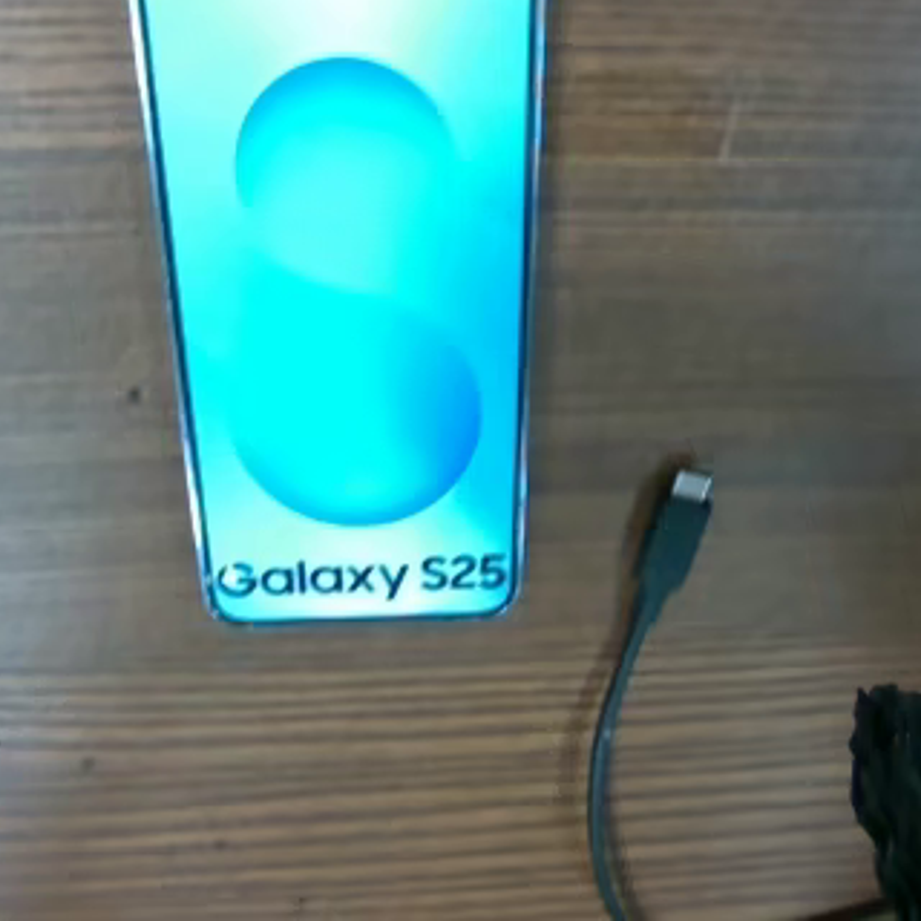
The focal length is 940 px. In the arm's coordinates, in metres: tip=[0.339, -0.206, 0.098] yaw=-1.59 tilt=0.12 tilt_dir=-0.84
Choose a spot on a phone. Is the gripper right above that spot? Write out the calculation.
Phone: pixel (338, 12)
Where the gripper would land: (391, 390)
Gap right in the picture ≈ -0.009 m
Gap up in the picture ≈ 0.071 m
Picture right, in the arm's axes = (cos(yaw), sin(yaw)) = (cos(-1.59), sin(-1.59)) = (-0.019, -1.000)
Picture up, in the arm's axes = (-sin(yaw), cos(yaw)) = (1.000, -0.019)
Move = gap right × picture right + gap up × picture up = -0.009 × (-0.019, -1.000) + 0.071 × (1.000, -0.019) = (0.071, 0.008) m
New position = tip + move = (0.339, -0.206) + (0.071, 0.008) = (0.410, -0.198) m
Distance to move = √(0.071² + 0.008²) = 0.071 m
Lined up (within 0.02 m)? 0.071 ≥ 0.02, so no
